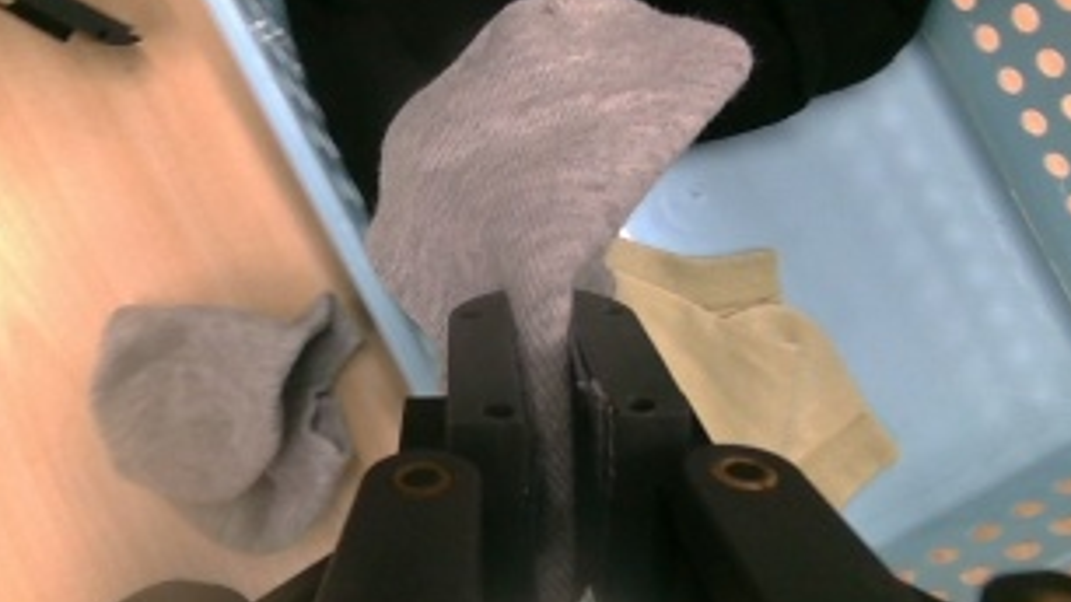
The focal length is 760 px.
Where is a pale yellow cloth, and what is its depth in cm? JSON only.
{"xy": [754, 362], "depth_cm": 25.0}
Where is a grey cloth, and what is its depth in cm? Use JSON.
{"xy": [215, 400], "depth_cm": 24.6}
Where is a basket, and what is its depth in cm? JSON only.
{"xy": [978, 197], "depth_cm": 25.8}
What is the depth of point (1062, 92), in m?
0.224
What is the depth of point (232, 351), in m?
0.229
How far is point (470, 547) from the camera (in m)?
0.061
